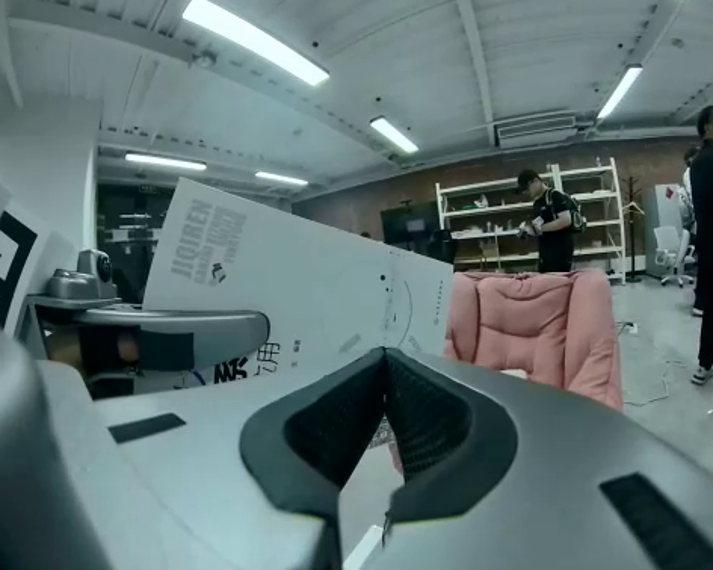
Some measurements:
Prompt: How far off is the spot at pixel (195, 343) from whoever took this picture?
Response: 0.11 meters

Prompt: How far off is the spot at pixel (553, 61) from whoever took this picture?
Response: 1.13 meters

Prompt: How far off is the spot at pixel (422, 35) from whoever took this picture?
Response: 1.20 meters

Prompt: How far off is the spot at pixel (490, 236) from whoever took this picture?
Response: 3.18 meters

Prompt: How far off is the spot at pixel (484, 186) from whoever took this picture?
Response: 3.13 meters

Prompt: How far off is the spot at pixel (239, 70) from whoever took this picture?
Response: 1.50 meters

Prompt: Distance of the spot at pixel (576, 333) from the lens?
Response: 0.55 meters

Prompt: What is the true 3D distance from the spot at pixel (195, 343) to the spot at pixel (484, 186)?
Response: 4.04 meters

